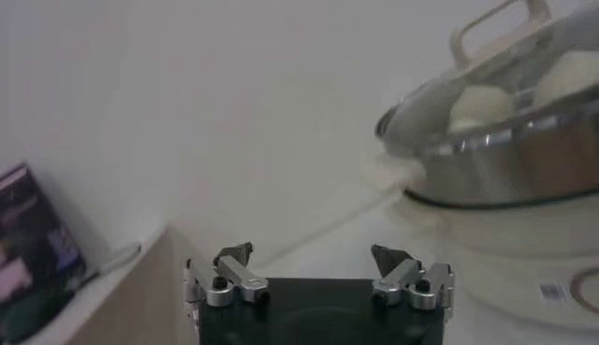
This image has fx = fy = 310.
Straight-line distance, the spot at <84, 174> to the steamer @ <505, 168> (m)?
approximately 0.75 m
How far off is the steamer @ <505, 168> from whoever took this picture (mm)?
approximately 231 mm
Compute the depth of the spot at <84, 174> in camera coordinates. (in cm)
approximately 65 cm
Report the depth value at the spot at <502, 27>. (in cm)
approximately 57 cm
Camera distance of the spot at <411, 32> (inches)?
approximately 22 in
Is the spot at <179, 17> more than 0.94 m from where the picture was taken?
no
